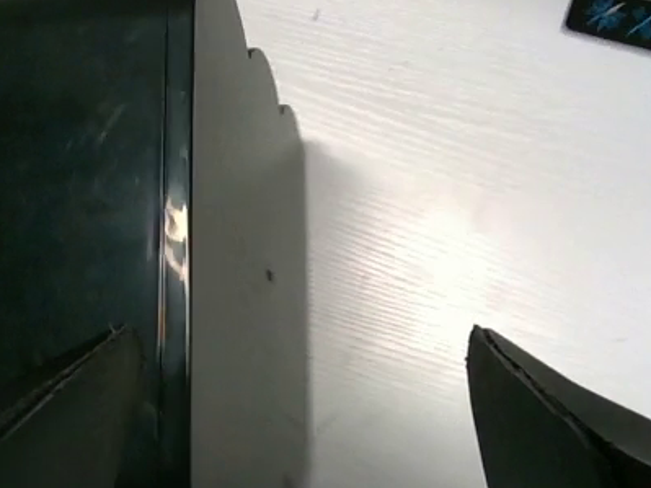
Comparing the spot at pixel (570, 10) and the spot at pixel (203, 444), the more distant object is the spot at pixel (570, 10).
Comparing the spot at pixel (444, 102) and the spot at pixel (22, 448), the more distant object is the spot at pixel (444, 102).
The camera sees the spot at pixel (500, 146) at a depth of 14.2 inches.
